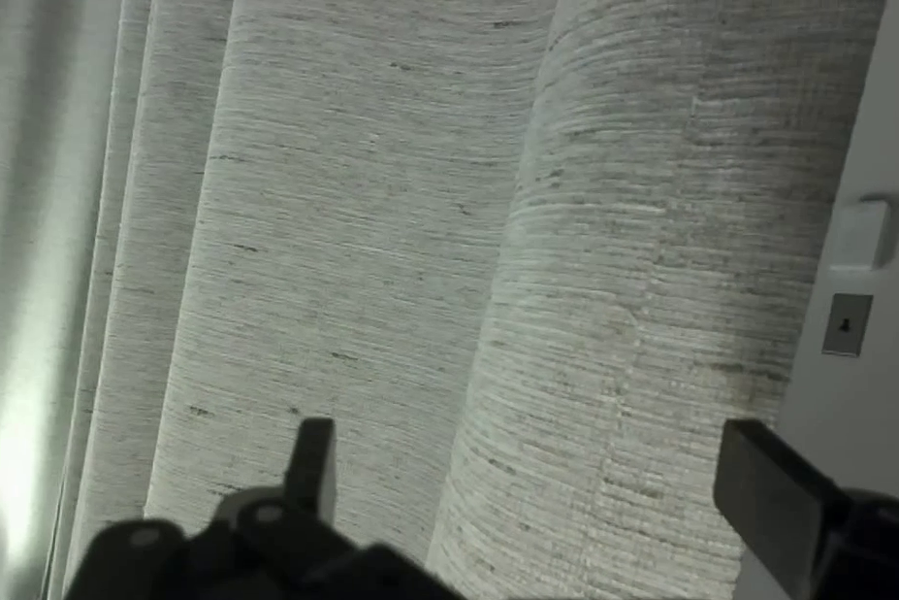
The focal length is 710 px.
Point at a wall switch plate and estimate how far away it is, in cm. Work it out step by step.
Pixel: (850, 304)
Edge pixels: (840, 354), (853, 294)
Size in pixels = √((853 − 840)² + (354 − 294)²) = 61 px
Actual size ≈ 10.0 cm
Distance from the camera = focal length × actual size ÷ size in pixels = 710 × 10.0 ÷ 61 = 116.4 cm
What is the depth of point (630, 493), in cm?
18.6
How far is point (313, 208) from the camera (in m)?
0.350
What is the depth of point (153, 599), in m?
0.095
